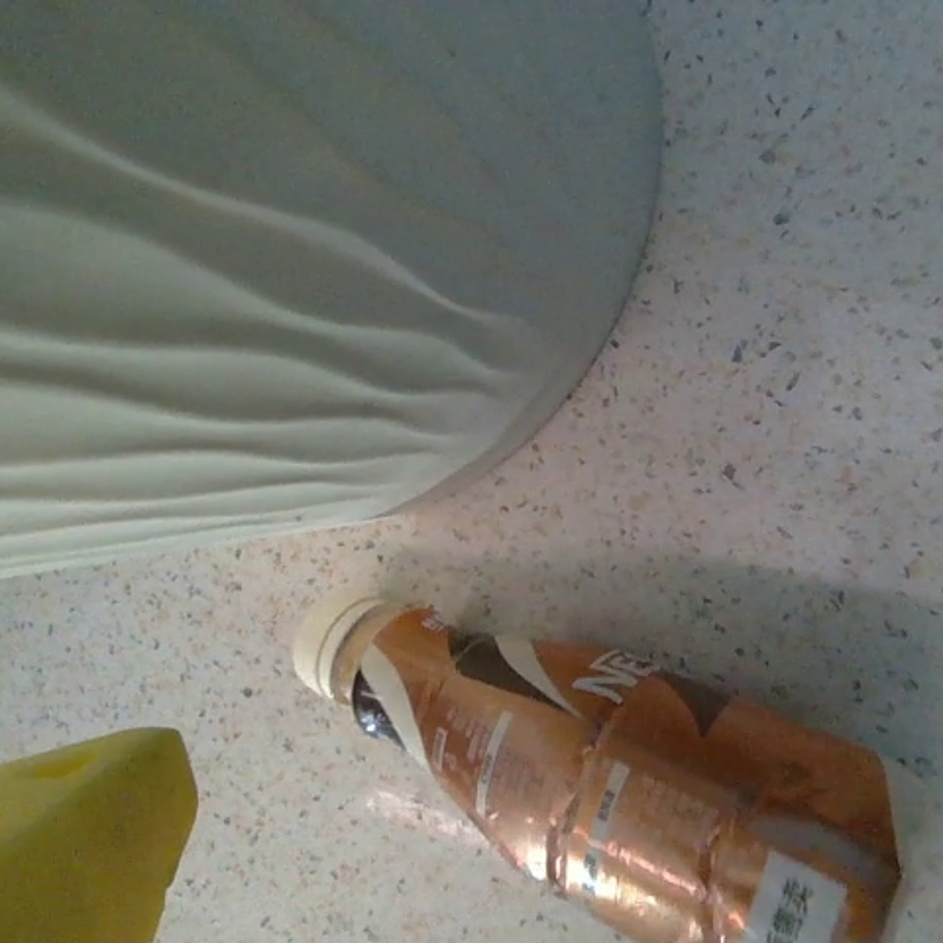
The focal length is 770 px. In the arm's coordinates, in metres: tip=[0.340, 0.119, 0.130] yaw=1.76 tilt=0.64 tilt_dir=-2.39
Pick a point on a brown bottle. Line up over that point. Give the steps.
Brown bottle: pixel (615, 786)
Spot straight below the gripper: (732, 639)
Error right in the image ≈ -0.015 m
Error up in the image ≈ -0.024 m
Image right, in the arm's axes = (cos(yaw), sin(yaw)) = (cos(1.76), sin(1.76)) = (-0.188, 0.982)
Image up, in the arm's axes = (-sin(yaw), cos(yaw)) = (-0.982, -0.188)
Move = error right * image right + error up * image up = -0.015 * (-0.188, 0.982) + (-0.024) * (-0.982, -0.188) = (0.026, -0.010) m
Goal = tip + move = (0.340, 0.119) + (0.026, -0.010) = (0.366, 0.109) m
Distance to move = sqrt(0.026^2 + (-0.010)^2) = 0.028 m
Lined up before moving (within 0.02 m)? 0.028 >= 0.02, so no
